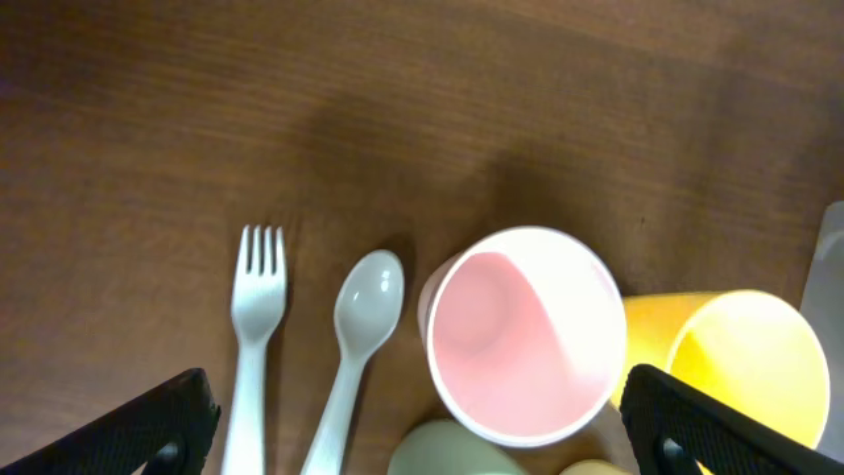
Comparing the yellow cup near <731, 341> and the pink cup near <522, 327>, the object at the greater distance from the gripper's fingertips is the yellow cup.
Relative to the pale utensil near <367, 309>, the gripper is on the right.
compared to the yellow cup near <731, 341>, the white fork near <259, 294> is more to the left in this shot.
